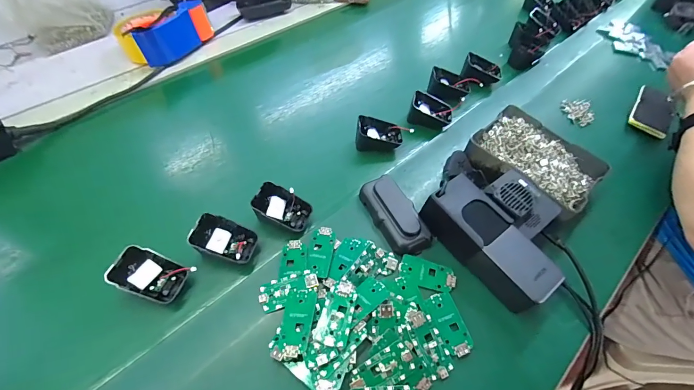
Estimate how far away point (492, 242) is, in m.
0.353
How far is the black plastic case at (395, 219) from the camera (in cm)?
41.6
